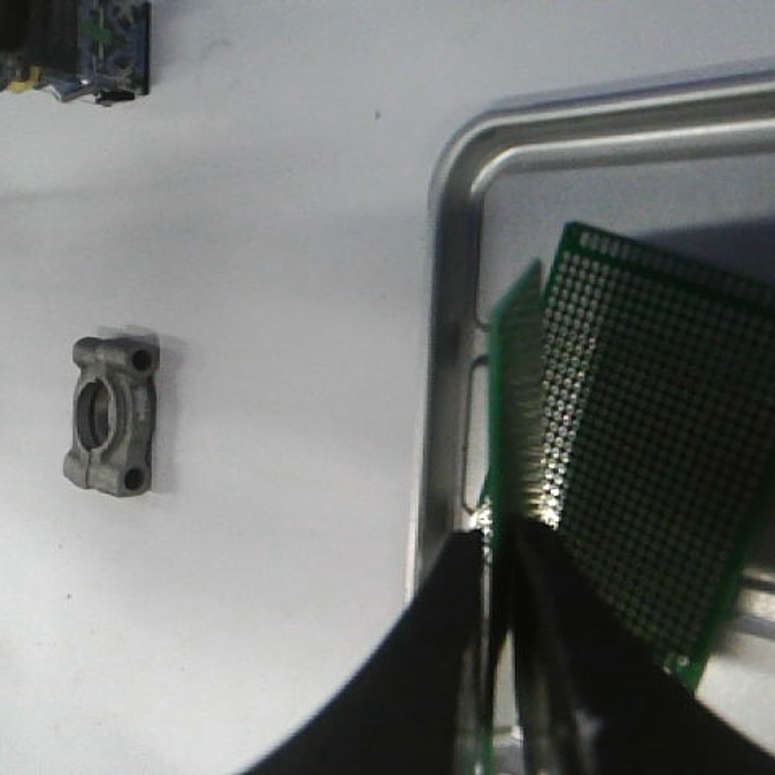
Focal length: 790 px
[request] What's the approach distance from the fingertips to the green circuit board seen at column 520, row 438?
Options: 14 millimeters | 46 millimeters | 81 millimeters | 26 millimeters
[reply] 14 millimeters
[request] What's the approach distance from the fingertips to the tray seen at column 452, row 323?
Options: 370 millimeters | 80 millimeters | 172 millimeters
[reply] 80 millimeters
[request] On which side, left or right, of the fingers is the tray seen at column 452, row 323?
Options: left | right
[reply] left
[request] Work out how much the end effector should move sideways and vertically to point at the green circuit board seen at column 520, row 438. I need it in mm.
[reply] Right 3 millimeters; up 17 millimeters.
